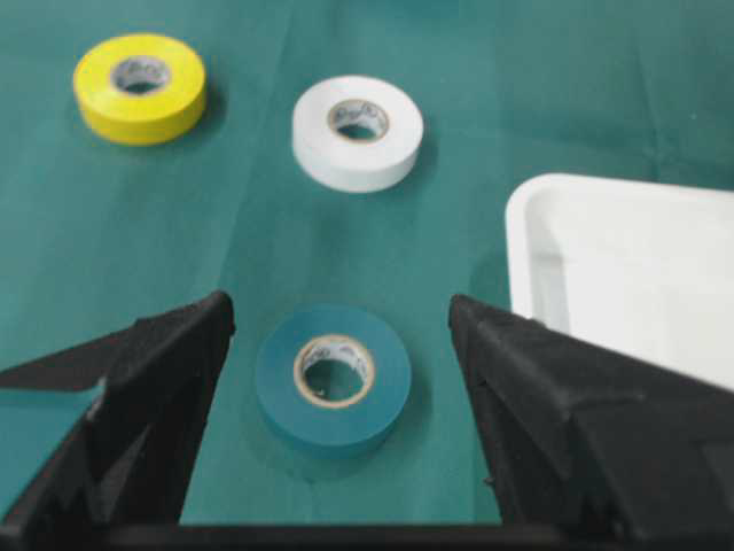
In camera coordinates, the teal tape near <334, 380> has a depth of 35.8 centimeters.
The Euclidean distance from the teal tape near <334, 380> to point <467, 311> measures 22.1 centimeters.
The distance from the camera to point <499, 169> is 44.8 centimeters.
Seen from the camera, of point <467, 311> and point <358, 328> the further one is point <358, 328>.
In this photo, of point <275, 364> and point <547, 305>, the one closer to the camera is point <275, 364>.
